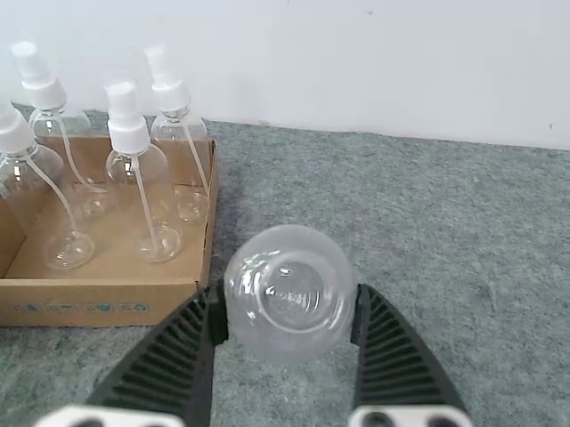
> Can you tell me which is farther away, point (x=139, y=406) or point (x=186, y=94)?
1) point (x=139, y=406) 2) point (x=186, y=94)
2)
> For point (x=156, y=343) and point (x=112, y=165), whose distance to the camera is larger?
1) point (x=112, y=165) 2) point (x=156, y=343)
1)
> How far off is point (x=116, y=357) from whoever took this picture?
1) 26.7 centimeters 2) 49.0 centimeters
1)
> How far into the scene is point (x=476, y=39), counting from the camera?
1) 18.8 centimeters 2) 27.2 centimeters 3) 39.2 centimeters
3)
